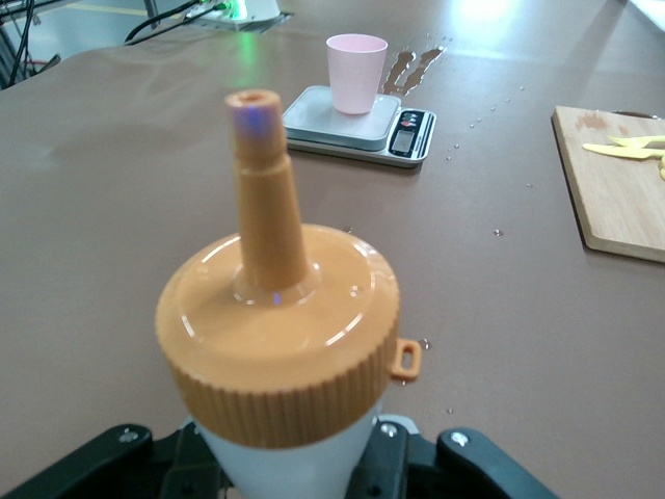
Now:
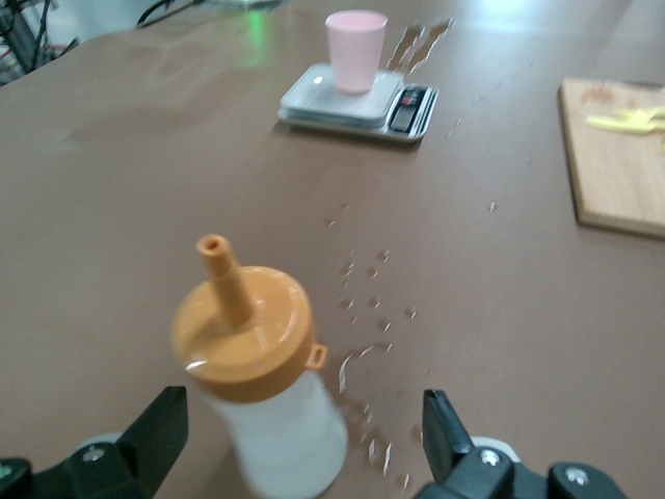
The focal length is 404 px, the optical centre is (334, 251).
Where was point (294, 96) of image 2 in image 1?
[291, 116]
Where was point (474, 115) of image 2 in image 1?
[472, 140]
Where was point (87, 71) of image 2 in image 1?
[72, 87]
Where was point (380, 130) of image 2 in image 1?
[381, 152]
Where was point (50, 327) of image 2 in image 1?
[28, 364]
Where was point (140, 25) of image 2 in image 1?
[128, 43]
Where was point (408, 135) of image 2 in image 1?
[410, 158]
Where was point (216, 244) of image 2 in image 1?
moved
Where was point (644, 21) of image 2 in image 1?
[623, 54]
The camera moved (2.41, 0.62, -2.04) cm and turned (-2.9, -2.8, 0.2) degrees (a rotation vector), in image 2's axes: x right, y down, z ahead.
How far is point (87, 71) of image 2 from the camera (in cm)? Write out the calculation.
Same point in image 1: (72, 87)
Lens distortion: small
With the camera's turn undone = (72, 87) rotated by (2.9, 2.8, -0.2) degrees = (93, 69)
Parallax in x = 93 - 87 = 6 px, too small to triangulate
Depth by eye ~ 71.3 cm
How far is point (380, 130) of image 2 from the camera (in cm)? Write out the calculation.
Same point in image 1: (381, 152)
Lens distortion: small
With the camera's turn undone = (381, 152) rotated by (2.9, 2.8, -0.2) degrees = (402, 129)
Parallax in x = 402 - 380 = 22 px
Pixels from centre = 402 - 334 = 68 px
Depth = (focal length * move right - pixels from centre * move ahead) / parallax = (404 * 2.41 - 68 * (-2.04)) / 22 = (973.64 - (-138.72)) / 22 = 1112.36 / 22 = 50.6 cm
